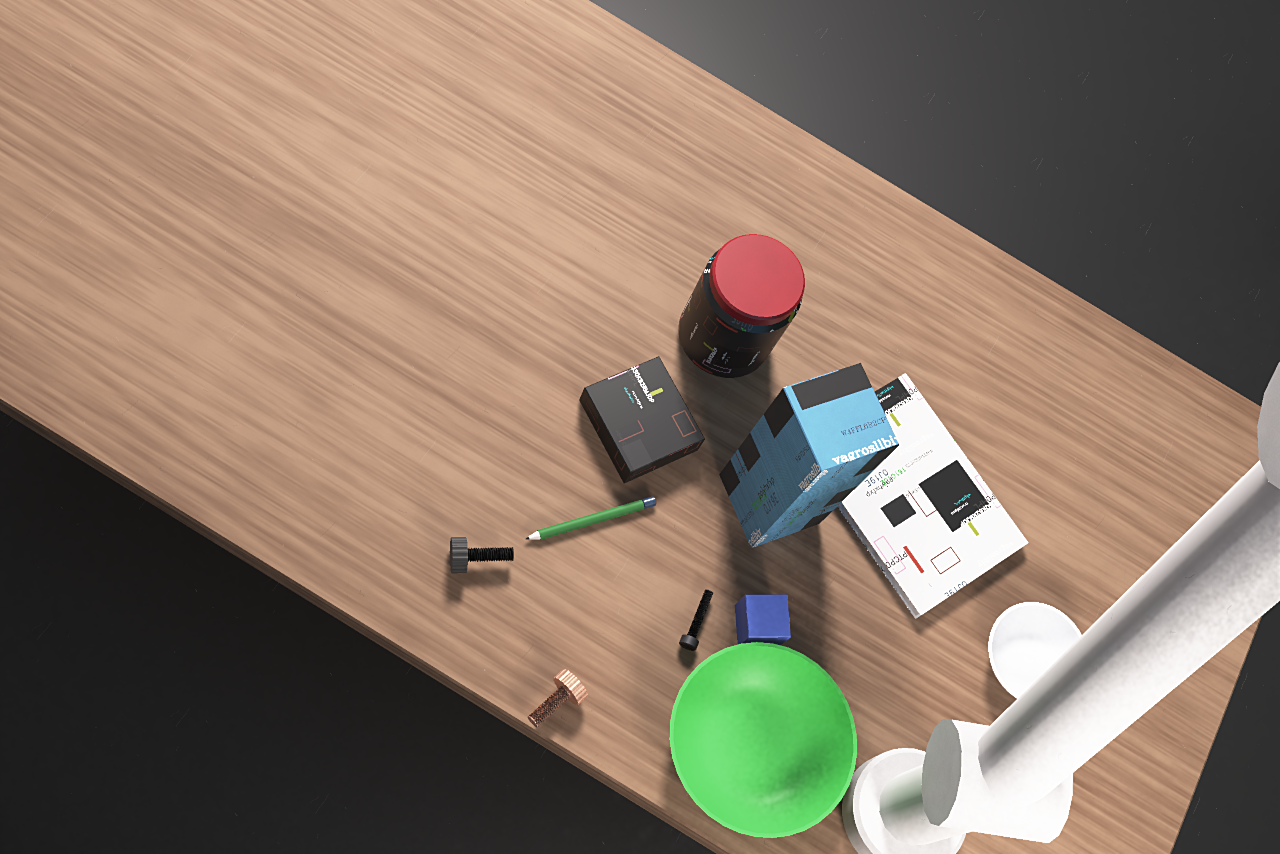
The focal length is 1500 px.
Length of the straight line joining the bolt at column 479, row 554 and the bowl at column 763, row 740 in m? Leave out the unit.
0.27
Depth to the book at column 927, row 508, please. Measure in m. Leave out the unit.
1.30
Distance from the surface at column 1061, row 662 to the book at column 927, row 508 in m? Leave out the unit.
0.40
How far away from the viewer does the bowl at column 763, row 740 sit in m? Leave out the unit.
1.20
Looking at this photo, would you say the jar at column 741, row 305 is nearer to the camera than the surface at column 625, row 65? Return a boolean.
True
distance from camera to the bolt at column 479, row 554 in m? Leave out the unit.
1.20
